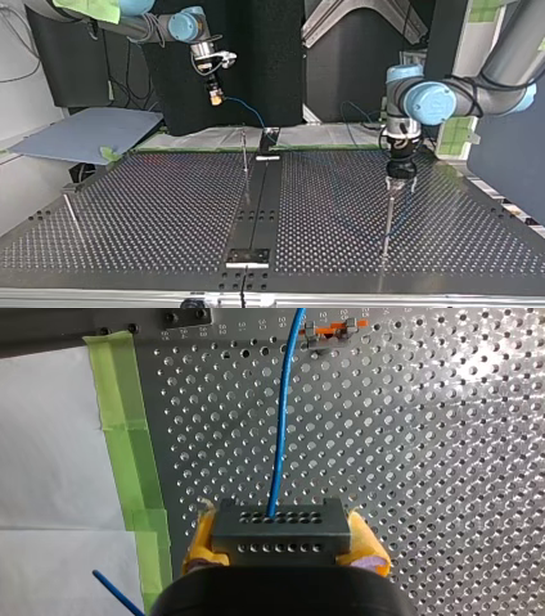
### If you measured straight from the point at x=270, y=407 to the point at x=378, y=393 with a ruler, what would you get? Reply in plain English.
11.1 cm or so.

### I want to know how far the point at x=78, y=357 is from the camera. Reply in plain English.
Looks like 40.9 cm.

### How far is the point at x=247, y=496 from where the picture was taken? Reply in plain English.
Its depth is about 43.0 cm.

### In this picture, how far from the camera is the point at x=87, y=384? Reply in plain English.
41.5 cm, roughly.

